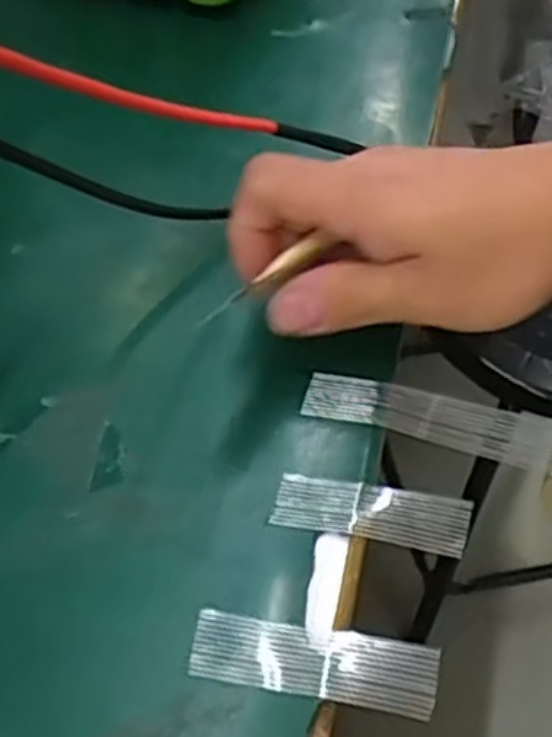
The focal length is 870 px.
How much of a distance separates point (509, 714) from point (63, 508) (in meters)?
0.624

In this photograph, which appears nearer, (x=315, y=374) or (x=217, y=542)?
(x=217, y=542)

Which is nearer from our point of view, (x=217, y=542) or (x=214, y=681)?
(x=214, y=681)

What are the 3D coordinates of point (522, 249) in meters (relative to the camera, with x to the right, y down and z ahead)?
(0.084, -0.041, 0.289)

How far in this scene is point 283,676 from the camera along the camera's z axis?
0.268m

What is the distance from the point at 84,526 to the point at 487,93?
3.656 ft

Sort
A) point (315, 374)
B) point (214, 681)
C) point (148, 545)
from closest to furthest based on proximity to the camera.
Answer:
point (214, 681) < point (148, 545) < point (315, 374)

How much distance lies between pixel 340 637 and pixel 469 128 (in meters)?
1.171

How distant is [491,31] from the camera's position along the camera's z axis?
111.3 cm

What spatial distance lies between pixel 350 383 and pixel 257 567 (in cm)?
8.2

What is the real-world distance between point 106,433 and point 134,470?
2.0cm

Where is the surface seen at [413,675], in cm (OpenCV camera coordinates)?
(4.1, 9.1, 26.6)

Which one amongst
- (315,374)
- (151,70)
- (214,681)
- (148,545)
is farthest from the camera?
(151,70)

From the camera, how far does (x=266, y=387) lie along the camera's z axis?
1.114ft

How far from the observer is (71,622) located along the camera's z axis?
28.7 cm

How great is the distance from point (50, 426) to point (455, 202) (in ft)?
0.553

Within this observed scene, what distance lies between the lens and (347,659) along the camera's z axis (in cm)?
26.9

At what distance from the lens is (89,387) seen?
34.4cm

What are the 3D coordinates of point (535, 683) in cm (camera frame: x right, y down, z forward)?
(24.0, 28.9, 81.5)

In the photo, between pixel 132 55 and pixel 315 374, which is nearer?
pixel 315 374

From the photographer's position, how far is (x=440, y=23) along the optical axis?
1.578 feet

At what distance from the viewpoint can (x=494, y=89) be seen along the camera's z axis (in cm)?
123.6

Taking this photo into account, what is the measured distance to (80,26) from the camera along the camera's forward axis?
512 millimetres
